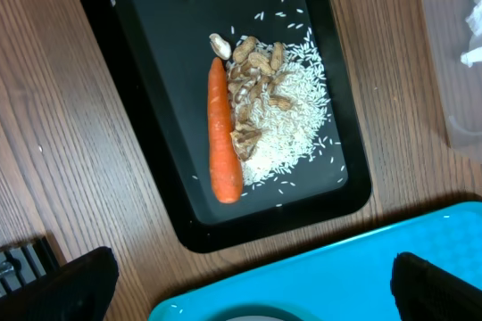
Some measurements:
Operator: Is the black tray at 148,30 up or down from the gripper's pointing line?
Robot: up
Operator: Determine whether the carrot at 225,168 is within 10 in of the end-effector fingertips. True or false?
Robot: true
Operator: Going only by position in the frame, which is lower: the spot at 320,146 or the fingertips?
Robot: the fingertips
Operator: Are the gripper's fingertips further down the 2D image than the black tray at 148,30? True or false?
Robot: true
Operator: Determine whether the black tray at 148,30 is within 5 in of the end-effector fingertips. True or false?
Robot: false
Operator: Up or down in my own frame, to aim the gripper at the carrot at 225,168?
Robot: down
